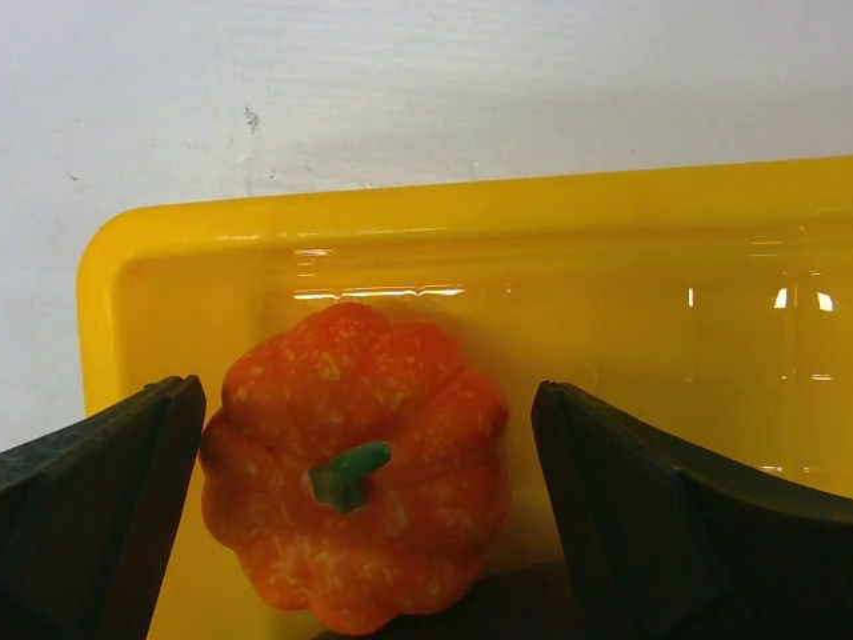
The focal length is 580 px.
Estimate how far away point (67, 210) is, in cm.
20.3
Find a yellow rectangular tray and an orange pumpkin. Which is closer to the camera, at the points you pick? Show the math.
Yellow rectangular tray: at (717, 292), depth ≈ 15.8 cm
Orange pumpkin: at (348, 492), depth ≈ 12.5 cm
Comparison: 12.5 < 15.8
Answer: orange pumpkin
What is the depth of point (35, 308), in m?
0.209
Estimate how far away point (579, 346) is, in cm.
16.8
